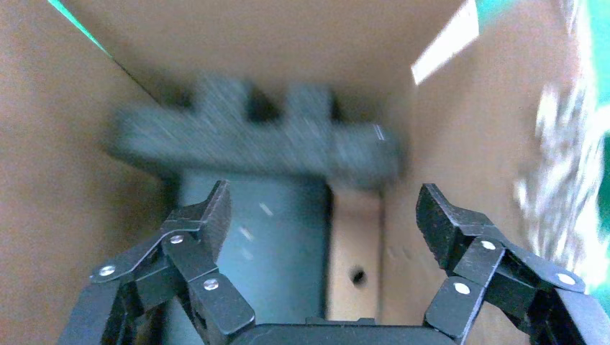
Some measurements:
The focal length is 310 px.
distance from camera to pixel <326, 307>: 0.352m
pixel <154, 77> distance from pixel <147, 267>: 0.253m
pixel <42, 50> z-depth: 0.204m
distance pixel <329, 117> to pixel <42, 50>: 0.218m
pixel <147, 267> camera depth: 0.097m
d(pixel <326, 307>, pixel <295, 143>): 0.193m
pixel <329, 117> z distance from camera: 0.298m
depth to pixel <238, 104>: 0.280m
